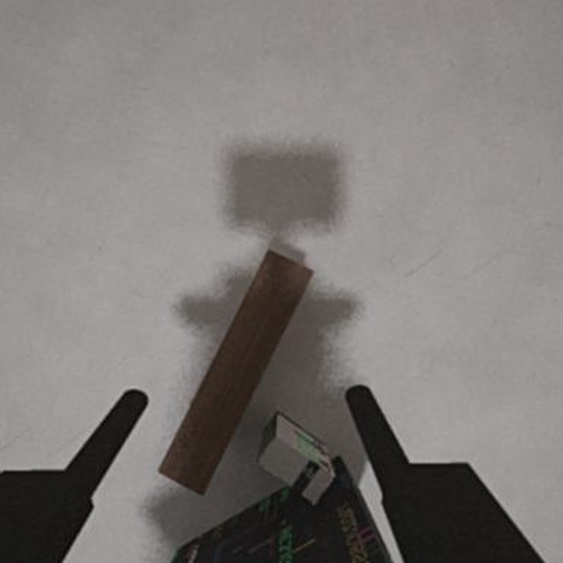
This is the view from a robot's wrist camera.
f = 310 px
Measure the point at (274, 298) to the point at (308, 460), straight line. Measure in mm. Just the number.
104
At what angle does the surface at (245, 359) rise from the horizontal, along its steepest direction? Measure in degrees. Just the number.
0
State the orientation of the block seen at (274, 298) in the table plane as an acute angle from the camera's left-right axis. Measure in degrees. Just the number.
64
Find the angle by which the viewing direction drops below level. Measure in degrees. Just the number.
82
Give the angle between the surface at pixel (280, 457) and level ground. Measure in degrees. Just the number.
0
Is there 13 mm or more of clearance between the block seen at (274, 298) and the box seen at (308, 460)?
Yes
